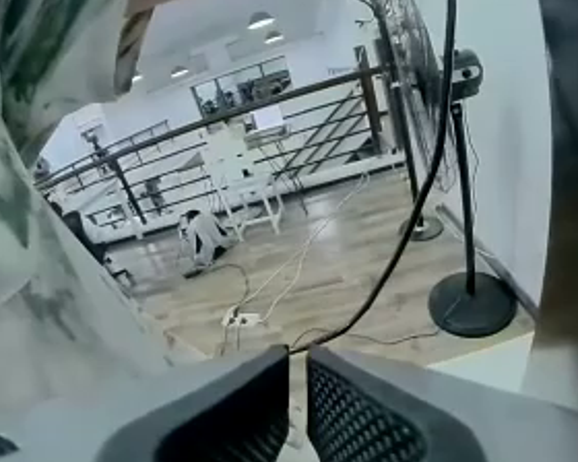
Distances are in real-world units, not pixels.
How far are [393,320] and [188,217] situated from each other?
1801 millimetres

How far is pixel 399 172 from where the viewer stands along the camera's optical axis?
297.8 cm

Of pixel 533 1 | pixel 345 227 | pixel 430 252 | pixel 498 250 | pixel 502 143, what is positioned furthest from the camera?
pixel 345 227

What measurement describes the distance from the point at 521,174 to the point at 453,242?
0.853 m

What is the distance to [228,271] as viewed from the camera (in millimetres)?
2395

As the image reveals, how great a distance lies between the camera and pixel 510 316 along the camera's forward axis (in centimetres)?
124.5

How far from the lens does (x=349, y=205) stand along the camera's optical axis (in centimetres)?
273.6

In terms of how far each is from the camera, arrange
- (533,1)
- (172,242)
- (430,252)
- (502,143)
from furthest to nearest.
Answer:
(172,242), (430,252), (502,143), (533,1)

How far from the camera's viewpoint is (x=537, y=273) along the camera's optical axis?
3.613 feet

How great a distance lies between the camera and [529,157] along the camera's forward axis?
98.1cm

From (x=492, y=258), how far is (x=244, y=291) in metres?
1.535

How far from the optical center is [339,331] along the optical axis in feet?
5.186

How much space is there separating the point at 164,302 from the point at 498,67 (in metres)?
2.485

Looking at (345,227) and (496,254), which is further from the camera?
(345,227)

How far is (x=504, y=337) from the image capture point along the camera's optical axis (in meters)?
1.204

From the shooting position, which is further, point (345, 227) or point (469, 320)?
point (345, 227)

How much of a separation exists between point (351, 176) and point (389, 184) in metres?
0.491

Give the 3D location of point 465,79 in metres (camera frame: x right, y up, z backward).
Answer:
(0.597, 0.502, -0.889)

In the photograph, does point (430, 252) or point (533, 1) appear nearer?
point (533, 1)

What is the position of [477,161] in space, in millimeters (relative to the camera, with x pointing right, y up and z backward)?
(964, 338, -1417)

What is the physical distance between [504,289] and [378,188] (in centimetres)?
164.6

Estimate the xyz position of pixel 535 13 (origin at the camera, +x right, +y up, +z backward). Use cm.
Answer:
(77.5, 66.3, -67.6)

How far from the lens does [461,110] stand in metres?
0.984
